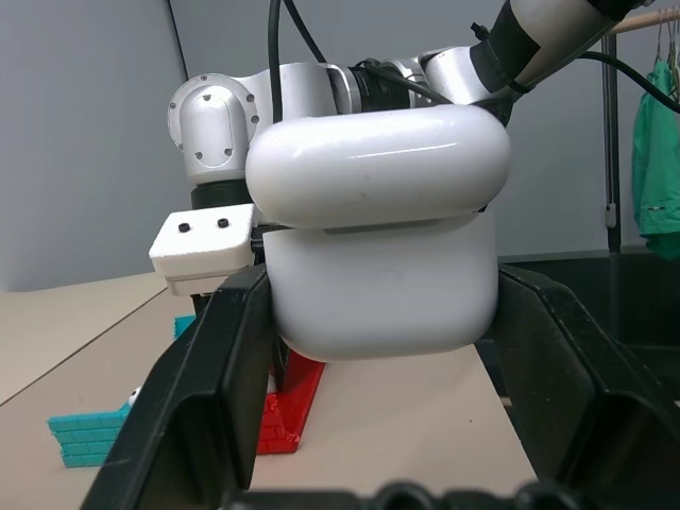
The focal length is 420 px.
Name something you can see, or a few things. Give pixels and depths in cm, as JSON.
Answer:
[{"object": "case", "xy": [378, 244], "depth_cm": 8.5}]

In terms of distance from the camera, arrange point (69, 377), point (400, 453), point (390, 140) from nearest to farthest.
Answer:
point (390, 140), point (400, 453), point (69, 377)

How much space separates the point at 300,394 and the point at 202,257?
0.391ft

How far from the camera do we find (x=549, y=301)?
7.2 cm

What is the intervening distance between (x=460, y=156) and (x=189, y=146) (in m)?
0.220

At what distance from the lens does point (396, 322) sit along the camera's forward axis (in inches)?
3.38

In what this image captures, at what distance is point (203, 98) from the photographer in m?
0.255

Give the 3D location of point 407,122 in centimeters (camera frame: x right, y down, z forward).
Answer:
(1.1, -2.3, 7.1)

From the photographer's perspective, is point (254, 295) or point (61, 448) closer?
point (254, 295)

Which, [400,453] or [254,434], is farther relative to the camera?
[400,453]

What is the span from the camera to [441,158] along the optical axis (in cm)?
7.1

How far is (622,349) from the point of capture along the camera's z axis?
0.062 meters

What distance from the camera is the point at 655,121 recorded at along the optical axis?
76.0 cm

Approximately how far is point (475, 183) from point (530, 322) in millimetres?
27

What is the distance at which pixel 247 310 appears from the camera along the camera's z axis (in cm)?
7.6

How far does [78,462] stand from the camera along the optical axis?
9.31 inches

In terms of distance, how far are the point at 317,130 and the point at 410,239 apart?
29mm

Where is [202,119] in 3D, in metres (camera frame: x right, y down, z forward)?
(-0.085, -0.085, 0.252)
